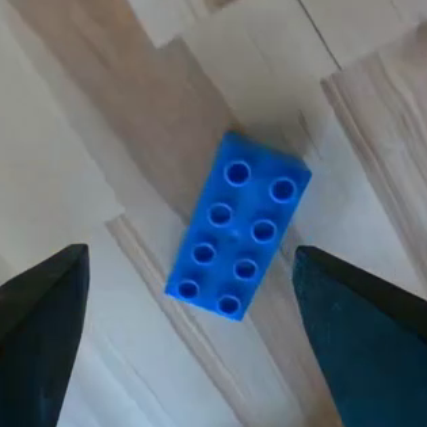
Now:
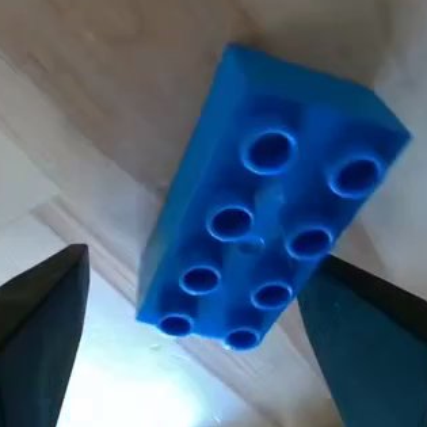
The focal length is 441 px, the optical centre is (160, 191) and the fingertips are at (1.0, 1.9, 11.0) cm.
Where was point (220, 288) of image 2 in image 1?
[215, 263]
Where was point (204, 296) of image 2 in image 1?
[205, 267]
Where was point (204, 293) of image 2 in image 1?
[205, 264]
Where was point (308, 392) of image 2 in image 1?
[286, 412]
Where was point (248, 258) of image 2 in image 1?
[231, 242]
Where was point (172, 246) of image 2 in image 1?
[187, 234]
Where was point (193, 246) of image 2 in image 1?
[199, 233]
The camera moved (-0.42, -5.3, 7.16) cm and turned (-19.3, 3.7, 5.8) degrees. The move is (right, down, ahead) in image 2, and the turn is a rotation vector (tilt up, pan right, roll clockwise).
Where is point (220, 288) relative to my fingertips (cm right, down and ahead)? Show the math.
In image 1: (215, 263)
Lens distortion: small
Corrected for the turn = (215, 263) rotated by (19.3, -3.7, -5.8) degrees = (186, 109)
Shift in y = 109 - 288 = -179 px
Pixels from centre = 109 - 191 = -82 px
Depth = (focal length × move down - pixels from centre × move ahead) / shift = (441 × (-5.3) - (-82) × 7.16) / (-179) = (-2337.3 - (-587.12)) / (-179) = -1750.18 / (-179) = 9.8 cm
Right of the camera = (x - centre x) × depth / focal length = (220 - 160) × 9.8 / 441 = 1.3 cm
Down from the camera = (y - centre y) × depth / focal length = (288 - 191) × 9.8 / 441 = 2.2 cm
Offset = (right, down, depth) - fingertips = (1.3, 2.2, 9.8) - (1.0, 1.9, 11.0) = (0.3, 0.3, -1.2) cm
Is that point where the fingertips would close? yes
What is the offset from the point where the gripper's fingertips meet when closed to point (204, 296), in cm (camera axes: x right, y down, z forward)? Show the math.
In image 1: (205, 267)
Lens distortion: small
Corrected for the turn = (205, 267) rotated by (19.3, -3.7, -5.8) degrees = (176, 114)
Shift in y = 114 - 296 = -182 px
Pixels from centre = 114 - 191 = -77 px
Depth = (focal length × move down - pixels from centre × move ahead) / shift = (441 × (-5.3) - (-77) × 7.16) / (-182) = (-2337.3 - (-551.32)) / (-182) = -1785.98 / (-182) = 9.8 cm
Right of the camera = (x - centre x) × depth / focal length = (204 - 160) × 9.8 / 441 = 1.0 cm
Down from the camera = (y - centre y) × depth / focal length = (296 - 191) × 9.8 / 441 = 2.3 cm
Offset = (right, down, depth) - fingertips = (1.0, 2.3, 9.8) - (1.0, 1.9, 11.0) = (0.0, 0.4, -1.2) cm
Is that point where the fingertips would close? yes
